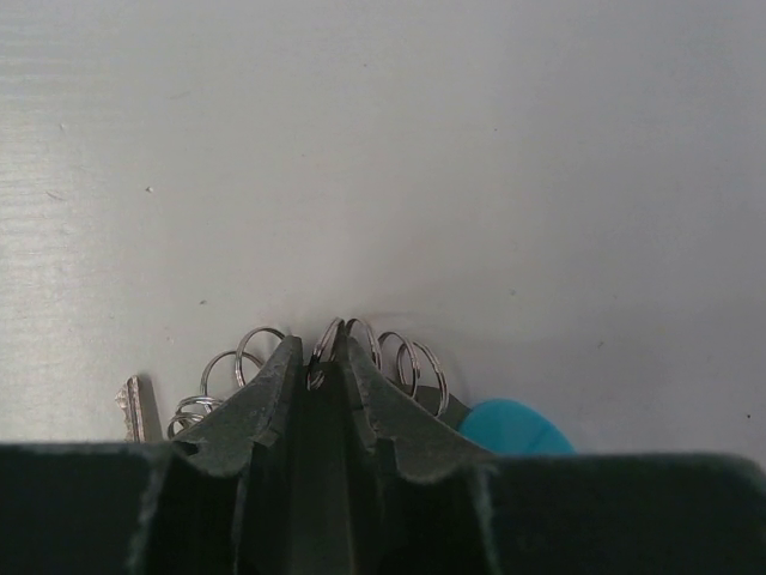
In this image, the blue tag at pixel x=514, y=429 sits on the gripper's right.
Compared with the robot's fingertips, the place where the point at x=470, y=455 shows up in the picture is lower.
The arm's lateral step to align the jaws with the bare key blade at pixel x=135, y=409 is 5 cm left.
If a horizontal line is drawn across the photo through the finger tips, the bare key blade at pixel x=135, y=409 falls below it.
